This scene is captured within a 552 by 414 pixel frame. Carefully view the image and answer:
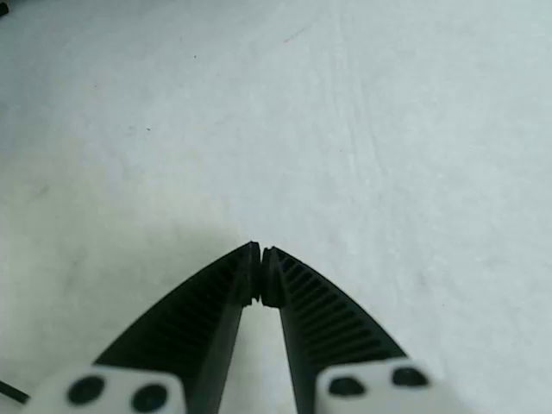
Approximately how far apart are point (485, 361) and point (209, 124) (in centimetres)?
14.6

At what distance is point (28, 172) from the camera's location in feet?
0.575

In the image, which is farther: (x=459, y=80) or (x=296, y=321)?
(x=459, y=80)

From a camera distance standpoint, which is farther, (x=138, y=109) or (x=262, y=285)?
(x=138, y=109)

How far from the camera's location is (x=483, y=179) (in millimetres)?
163

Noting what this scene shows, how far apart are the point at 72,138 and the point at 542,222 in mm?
203

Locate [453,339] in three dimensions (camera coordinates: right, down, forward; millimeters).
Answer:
(69, 52, 150)

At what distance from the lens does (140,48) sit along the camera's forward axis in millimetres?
186

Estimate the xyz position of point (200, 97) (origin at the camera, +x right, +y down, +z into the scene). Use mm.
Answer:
(-32, -48, 178)

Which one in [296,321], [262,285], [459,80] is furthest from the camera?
[459,80]

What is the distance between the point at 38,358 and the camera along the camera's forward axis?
157 mm

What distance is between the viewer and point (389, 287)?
0.509ft

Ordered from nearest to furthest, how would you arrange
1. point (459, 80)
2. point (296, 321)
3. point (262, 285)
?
point (296, 321) → point (262, 285) → point (459, 80)

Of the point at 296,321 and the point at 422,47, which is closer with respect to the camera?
the point at 296,321

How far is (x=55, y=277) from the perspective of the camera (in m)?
0.164

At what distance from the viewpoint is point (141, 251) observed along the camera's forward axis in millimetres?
164

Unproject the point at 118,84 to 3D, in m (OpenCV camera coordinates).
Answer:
(-0.071, -0.055, 0.182)

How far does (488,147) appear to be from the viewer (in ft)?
0.544

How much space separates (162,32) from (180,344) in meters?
0.154

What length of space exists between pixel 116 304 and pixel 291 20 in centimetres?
14.8

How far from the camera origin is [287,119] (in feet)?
0.569

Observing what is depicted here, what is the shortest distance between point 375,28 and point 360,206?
0.277 feet

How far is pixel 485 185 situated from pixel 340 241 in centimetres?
6.4
